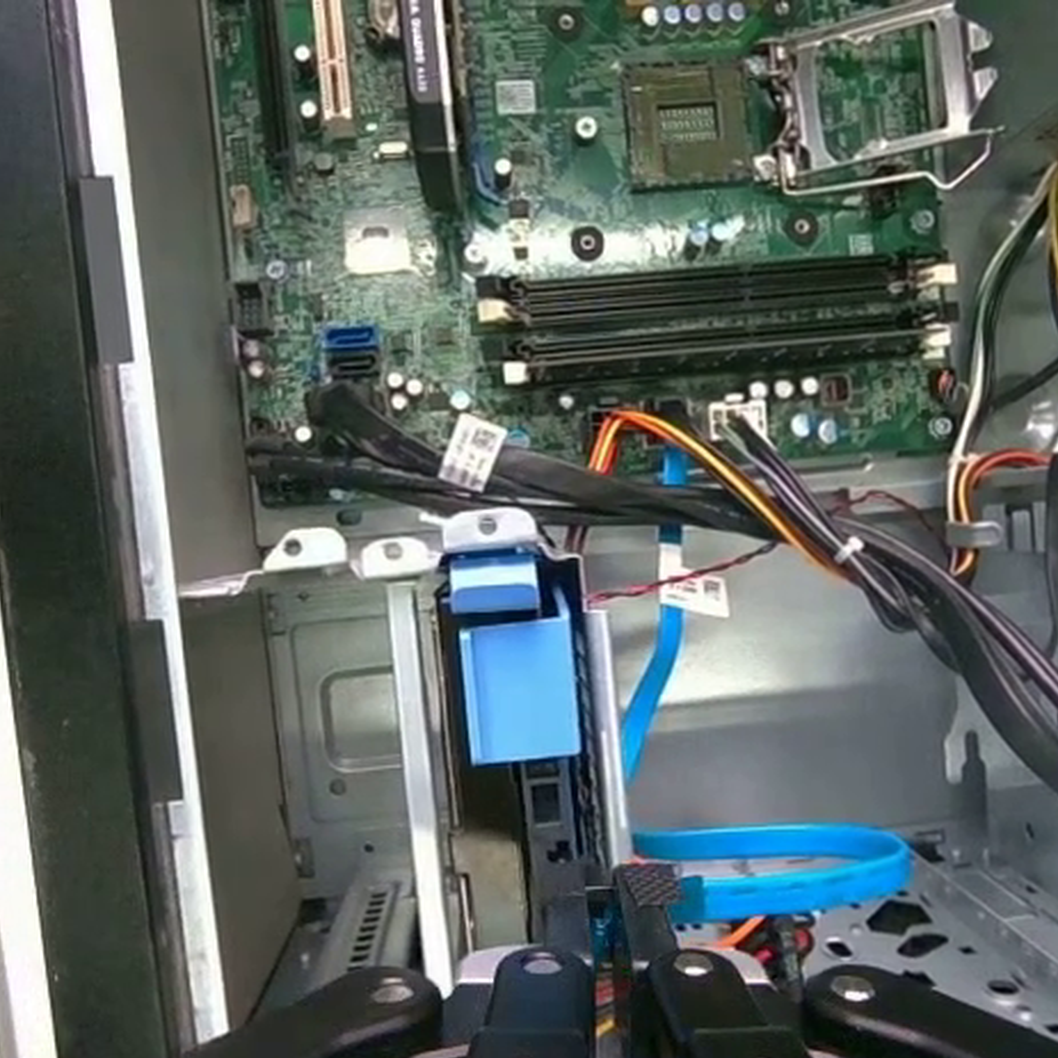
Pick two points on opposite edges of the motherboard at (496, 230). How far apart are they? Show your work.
True size ≈ 24.3 cm
Opposite edges: (229, 230), (940, 230)
Size in pixels = 940 - 229 = 711 px
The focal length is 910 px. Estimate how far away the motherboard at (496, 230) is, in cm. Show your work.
Depth = focal length · true size / size in pixels = 910 · 24.3 / 711 = 31.1 cm
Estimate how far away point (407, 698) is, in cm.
17.2
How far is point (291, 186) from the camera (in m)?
0.301
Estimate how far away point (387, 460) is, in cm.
25.3
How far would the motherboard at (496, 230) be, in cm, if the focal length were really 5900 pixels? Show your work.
Depth = focal length · true size / size in pixels = 5900 · 24.3 / 711 = 201.6 cm
